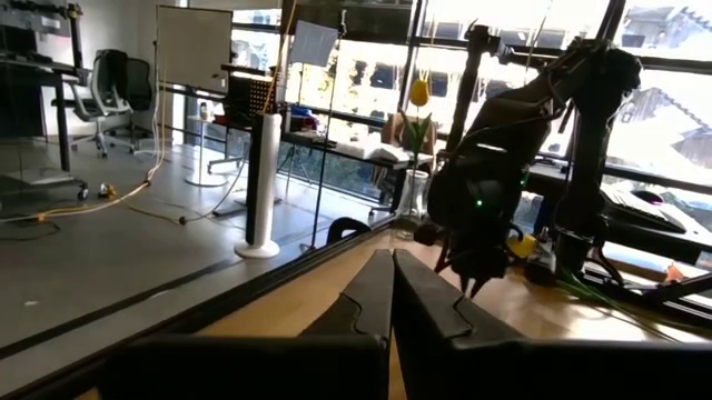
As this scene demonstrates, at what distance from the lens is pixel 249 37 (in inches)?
143.21

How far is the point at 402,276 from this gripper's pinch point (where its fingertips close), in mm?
24

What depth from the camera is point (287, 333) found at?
1.385 feet

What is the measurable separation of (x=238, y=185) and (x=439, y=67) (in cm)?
229.1

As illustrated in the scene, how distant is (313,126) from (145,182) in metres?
1.74

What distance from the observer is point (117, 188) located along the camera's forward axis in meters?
3.10

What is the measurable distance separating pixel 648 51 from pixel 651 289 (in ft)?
10.03

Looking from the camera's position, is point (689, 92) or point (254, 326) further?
point (689, 92)

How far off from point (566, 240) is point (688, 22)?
3139mm

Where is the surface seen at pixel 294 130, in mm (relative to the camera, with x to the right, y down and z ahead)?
(-461, -518, 2543)

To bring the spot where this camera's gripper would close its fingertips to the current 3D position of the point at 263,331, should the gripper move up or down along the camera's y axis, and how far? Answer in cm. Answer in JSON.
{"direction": "down", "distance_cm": 12.9}

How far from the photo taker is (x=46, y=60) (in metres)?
2.54

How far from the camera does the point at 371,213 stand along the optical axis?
11.272 ft

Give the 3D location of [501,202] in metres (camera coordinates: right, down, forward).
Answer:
(0.165, -0.001, 0.418)

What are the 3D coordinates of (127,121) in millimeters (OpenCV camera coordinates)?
(-2903, -1030, 4462)

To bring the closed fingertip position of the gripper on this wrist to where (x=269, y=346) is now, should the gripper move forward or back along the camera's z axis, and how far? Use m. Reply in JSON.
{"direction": "back", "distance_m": 0.074}

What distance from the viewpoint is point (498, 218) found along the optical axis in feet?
1.40

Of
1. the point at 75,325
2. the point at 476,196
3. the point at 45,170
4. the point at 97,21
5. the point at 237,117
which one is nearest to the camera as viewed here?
the point at 476,196

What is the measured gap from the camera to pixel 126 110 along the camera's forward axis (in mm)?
4277

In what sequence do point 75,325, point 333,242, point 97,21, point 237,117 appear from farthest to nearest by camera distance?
point 97,21
point 237,117
point 75,325
point 333,242

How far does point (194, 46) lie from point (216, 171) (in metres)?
1.26

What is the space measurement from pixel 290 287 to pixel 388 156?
1.77m

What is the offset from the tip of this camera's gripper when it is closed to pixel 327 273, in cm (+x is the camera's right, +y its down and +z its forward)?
(-6.1, 9.2, 46.1)

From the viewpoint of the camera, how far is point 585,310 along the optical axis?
1.991 ft

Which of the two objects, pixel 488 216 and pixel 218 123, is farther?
pixel 218 123

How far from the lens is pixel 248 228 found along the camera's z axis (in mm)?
2457

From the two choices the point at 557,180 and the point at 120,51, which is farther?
the point at 120,51
